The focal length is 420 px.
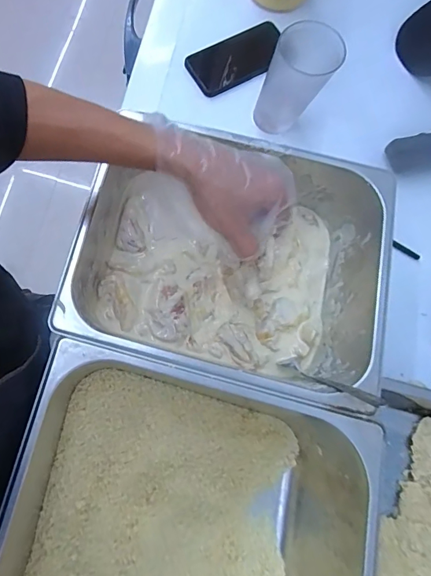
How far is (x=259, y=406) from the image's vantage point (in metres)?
0.537

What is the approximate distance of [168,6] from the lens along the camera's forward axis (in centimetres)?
64.0

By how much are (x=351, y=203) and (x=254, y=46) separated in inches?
12.41

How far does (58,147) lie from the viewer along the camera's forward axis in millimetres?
324

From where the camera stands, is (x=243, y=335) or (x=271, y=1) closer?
(x=243, y=335)

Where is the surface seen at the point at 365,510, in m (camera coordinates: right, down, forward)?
(0.121, 0.187, 0.426)

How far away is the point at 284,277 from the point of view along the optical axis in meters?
0.556

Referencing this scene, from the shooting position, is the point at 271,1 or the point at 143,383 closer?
the point at 143,383

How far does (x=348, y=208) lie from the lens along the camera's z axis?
1.731 ft

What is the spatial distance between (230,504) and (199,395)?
4.92 inches

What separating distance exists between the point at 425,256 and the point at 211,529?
1.445 ft

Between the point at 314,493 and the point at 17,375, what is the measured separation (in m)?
0.334

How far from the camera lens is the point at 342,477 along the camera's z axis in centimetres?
45.7

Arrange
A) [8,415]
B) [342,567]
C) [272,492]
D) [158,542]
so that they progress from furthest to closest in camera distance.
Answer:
1. [272,492]
2. [158,542]
3. [342,567]
4. [8,415]

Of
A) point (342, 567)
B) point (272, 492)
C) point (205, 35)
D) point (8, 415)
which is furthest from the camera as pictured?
point (205, 35)

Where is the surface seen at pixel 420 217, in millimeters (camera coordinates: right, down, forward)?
(275, -107, 644)

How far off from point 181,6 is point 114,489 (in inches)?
27.77

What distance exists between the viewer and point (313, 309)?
0.556 meters

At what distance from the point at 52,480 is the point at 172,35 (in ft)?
2.130

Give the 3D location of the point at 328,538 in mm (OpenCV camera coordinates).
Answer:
(98, 234, 465)

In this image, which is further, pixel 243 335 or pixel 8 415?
pixel 243 335

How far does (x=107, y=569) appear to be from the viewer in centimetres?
46.7

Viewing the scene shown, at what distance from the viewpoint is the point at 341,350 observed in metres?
0.496
